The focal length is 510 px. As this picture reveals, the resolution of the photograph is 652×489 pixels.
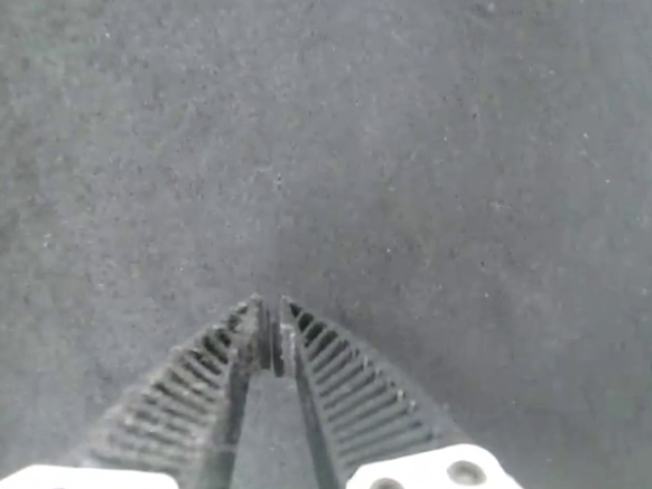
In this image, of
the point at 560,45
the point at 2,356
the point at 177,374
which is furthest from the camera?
the point at 560,45

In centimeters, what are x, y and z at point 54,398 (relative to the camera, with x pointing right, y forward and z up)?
(-7.3, 13.6, -4.2)

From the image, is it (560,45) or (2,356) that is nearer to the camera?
(2,356)

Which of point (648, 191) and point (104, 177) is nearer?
point (104, 177)

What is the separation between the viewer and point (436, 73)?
151 millimetres

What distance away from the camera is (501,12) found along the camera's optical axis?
6.06 inches

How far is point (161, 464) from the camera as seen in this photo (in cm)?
7.9

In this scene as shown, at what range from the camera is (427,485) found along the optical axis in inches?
2.94

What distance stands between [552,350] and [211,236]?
0.352 feet

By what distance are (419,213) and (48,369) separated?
111mm

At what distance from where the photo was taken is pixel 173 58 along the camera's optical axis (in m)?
0.139

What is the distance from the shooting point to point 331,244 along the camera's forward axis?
0.146m

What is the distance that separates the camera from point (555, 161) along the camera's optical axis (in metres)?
0.156

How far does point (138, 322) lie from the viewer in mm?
139

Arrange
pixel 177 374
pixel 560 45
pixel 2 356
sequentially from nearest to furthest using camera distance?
pixel 177 374 → pixel 2 356 → pixel 560 45

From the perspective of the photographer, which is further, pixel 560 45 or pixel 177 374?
pixel 560 45

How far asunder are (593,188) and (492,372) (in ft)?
0.210

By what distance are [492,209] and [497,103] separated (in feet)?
0.104

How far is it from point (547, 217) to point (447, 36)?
2.43 inches

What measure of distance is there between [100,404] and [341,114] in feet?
0.343

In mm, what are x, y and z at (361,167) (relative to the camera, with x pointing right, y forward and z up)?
(10, 147, 22)

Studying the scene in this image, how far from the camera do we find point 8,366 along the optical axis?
0.134 meters

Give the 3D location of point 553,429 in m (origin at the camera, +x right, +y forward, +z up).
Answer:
(0.069, 0.157, -0.056)
